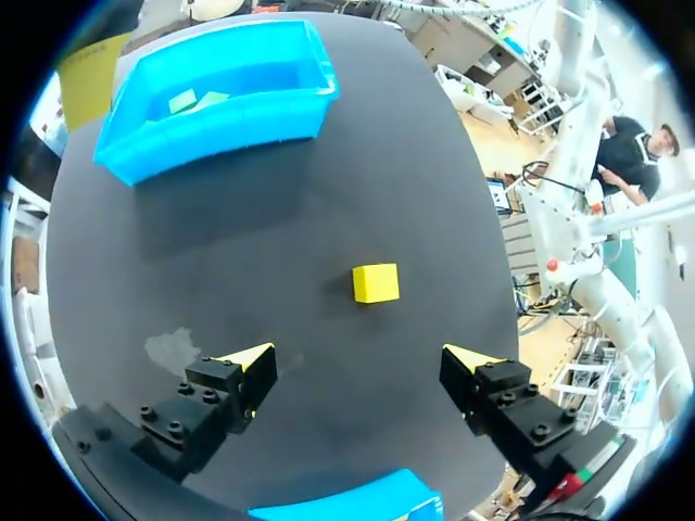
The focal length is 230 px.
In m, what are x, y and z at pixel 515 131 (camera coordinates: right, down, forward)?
(1.858, -1.575, 1.877)

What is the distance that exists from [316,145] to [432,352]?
0.835ft

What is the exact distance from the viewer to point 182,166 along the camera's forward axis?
0.163 m

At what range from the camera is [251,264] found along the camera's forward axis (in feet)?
0.594

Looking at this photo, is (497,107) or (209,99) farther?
(497,107)

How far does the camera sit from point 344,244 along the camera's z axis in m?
0.211

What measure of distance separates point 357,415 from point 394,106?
0.376 meters

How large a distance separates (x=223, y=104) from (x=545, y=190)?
0.643 meters

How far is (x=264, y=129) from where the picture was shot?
16.7cm

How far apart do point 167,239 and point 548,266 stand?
0.623 meters

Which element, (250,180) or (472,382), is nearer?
(472,382)

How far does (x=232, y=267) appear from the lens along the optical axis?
17.5 centimetres

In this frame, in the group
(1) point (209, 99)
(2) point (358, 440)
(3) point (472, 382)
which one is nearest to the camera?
(3) point (472, 382)

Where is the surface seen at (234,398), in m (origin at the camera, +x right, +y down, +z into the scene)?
(-0.043, 0.047, 0.061)

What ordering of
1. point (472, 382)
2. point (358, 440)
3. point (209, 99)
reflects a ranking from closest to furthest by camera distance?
point (472, 382)
point (209, 99)
point (358, 440)

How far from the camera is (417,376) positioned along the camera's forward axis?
0.725 ft

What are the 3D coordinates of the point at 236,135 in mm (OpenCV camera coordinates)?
(-108, -115, 158)

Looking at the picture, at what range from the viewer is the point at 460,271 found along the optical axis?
25.5cm

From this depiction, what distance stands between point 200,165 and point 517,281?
1.206 meters

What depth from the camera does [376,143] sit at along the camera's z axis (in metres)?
0.237

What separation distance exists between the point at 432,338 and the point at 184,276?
0.256 m

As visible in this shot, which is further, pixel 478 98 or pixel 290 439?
pixel 478 98

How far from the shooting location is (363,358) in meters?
0.204
